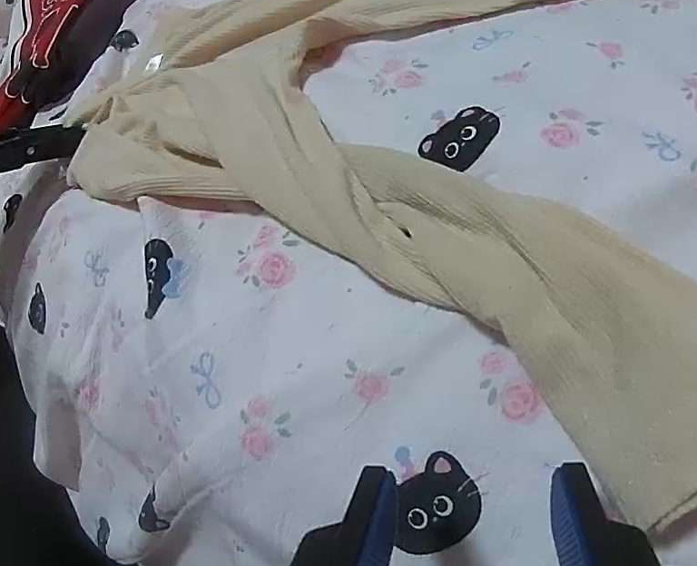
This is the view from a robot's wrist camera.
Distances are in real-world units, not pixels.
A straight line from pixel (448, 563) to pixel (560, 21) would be 8.8 inches long.
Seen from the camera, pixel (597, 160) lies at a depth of 6.7 inches.
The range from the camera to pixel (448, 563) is 5.7 inches.
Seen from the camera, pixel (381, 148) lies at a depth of 8.3 inches.
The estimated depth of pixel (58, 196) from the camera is 12.8 inches.
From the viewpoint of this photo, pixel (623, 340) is 5.1 inches away.
